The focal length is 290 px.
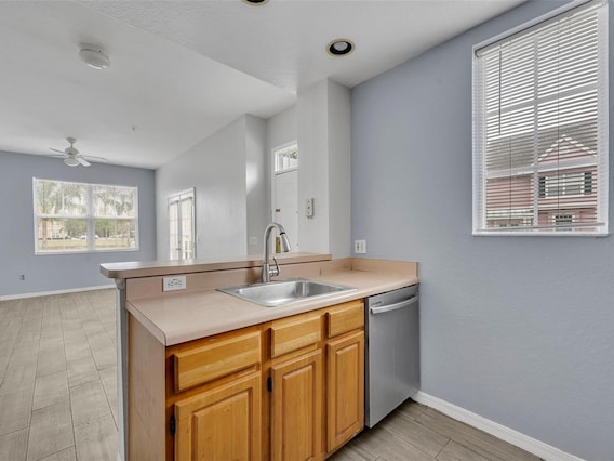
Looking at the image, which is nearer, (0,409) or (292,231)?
(0,409)

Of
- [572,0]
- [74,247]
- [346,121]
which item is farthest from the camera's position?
[74,247]

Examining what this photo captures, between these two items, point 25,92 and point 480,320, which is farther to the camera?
point 25,92

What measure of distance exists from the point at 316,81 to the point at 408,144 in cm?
97

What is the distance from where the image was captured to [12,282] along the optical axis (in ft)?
18.3

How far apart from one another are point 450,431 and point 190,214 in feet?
16.9

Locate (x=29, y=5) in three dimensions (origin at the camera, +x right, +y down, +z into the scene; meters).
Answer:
(-1.89, -1.53, 2.02)

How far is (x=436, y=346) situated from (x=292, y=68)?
2322mm

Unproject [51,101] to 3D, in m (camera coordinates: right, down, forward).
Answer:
(-3.02, -1.53, 3.50)

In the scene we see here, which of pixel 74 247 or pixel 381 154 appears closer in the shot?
pixel 381 154

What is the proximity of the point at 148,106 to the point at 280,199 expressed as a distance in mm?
1995

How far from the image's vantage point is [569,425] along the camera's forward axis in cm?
152

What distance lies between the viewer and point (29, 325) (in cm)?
402

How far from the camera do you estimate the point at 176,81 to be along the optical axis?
3.09 metres

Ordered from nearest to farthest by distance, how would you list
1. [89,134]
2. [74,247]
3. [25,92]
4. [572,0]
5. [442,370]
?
[572,0]
[442,370]
[25,92]
[89,134]
[74,247]

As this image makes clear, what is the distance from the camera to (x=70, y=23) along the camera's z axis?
2200 millimetres

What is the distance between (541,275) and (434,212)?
71cm

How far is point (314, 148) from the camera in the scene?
8.46 ft

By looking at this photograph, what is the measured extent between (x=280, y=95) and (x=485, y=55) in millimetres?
2267

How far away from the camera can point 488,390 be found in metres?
1.81

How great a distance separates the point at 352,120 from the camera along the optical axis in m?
2.62

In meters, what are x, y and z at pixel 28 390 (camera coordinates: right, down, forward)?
(-2.22, 1.27, 2.36)

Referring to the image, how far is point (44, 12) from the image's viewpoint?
2.08 metres
